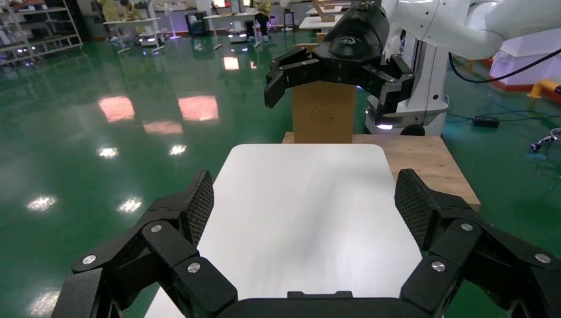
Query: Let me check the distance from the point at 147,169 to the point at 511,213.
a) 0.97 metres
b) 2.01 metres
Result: b) 2.01 metres
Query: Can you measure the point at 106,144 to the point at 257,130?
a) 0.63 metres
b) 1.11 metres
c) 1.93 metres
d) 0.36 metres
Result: b) 1.11 metres
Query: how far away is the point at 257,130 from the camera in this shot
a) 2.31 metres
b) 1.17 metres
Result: a) 2.31 metres
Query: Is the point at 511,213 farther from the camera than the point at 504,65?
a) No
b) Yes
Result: a) No
